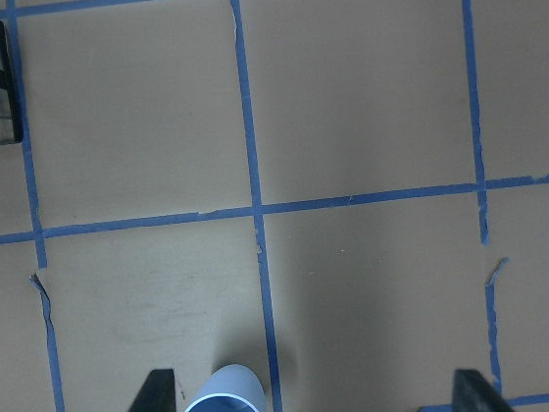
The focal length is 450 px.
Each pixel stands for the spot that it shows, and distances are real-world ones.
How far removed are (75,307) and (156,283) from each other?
0.303 ft

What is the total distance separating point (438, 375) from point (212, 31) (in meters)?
0.441

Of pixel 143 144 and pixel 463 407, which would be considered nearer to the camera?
pixel 463 407

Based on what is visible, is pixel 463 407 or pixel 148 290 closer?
pixel 463 407

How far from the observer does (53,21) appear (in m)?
0.487

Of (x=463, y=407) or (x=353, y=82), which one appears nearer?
(x=463, y=407)

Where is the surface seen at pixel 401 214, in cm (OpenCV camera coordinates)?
(13.6, 0.9, 48.6)

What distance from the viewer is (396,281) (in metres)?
0.488

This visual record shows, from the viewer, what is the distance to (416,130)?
1.589ft

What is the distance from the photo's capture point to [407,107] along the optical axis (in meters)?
0.484

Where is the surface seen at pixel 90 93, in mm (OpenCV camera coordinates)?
(-196, -120, 489)

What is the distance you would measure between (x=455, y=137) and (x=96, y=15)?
40.2cm

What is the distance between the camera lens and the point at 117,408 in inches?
19.51

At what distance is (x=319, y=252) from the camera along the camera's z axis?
0.489 m

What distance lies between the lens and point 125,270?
0.492 m

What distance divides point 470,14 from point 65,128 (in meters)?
0.445

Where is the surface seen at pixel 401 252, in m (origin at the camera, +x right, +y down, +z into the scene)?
(0.136, 0.050, 0.487)

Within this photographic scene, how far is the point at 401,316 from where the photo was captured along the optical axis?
488 mm

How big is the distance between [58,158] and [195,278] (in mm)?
196

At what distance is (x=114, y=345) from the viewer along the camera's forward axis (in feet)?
1.621

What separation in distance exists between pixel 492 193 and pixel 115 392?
0.463m
